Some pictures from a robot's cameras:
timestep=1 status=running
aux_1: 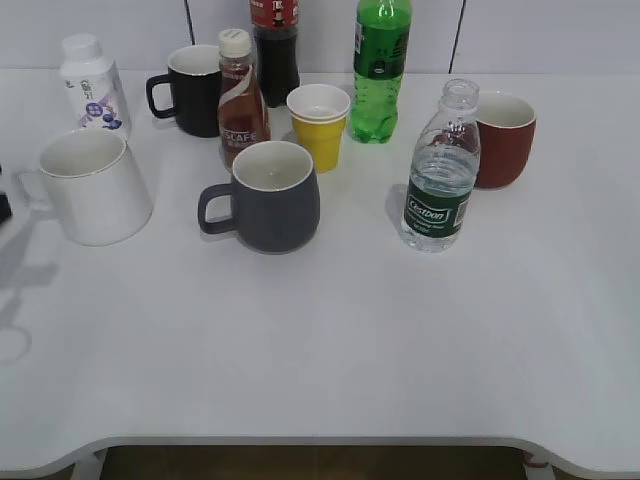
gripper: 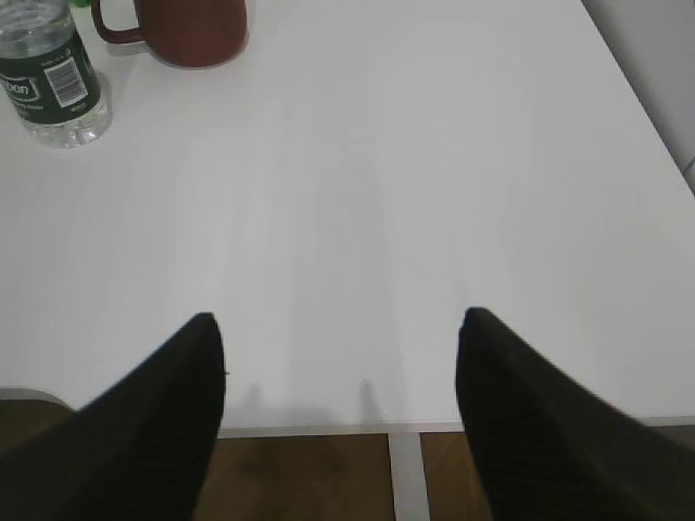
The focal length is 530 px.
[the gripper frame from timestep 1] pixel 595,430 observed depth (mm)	74
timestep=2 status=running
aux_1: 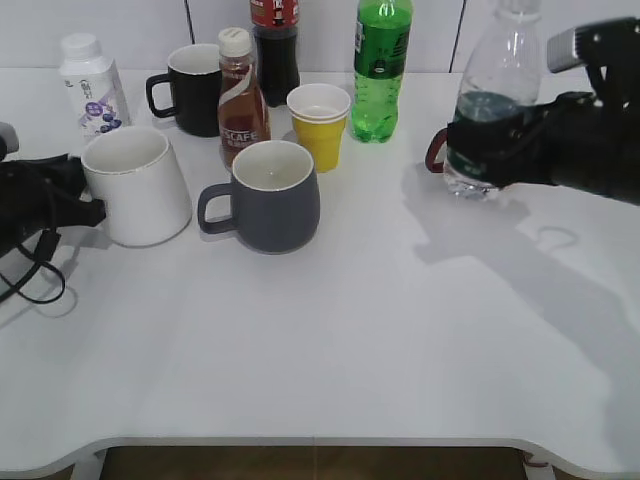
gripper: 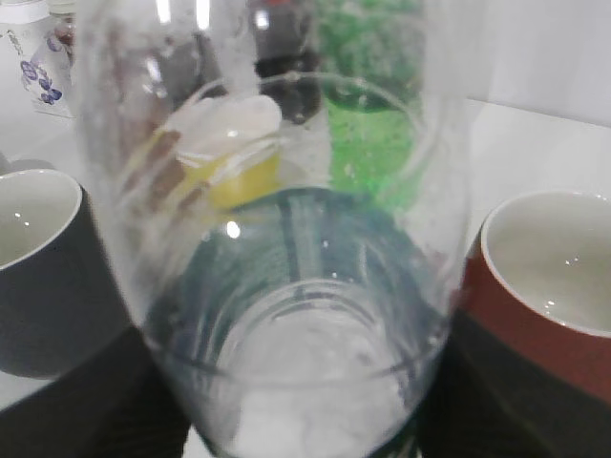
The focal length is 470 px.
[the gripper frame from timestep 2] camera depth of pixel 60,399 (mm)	69
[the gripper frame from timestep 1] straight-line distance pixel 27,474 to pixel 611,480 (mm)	68
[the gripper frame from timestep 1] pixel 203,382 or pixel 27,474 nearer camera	pixel 27,474
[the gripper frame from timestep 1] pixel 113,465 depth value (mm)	67
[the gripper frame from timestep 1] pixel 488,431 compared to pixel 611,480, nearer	pixel 611,480
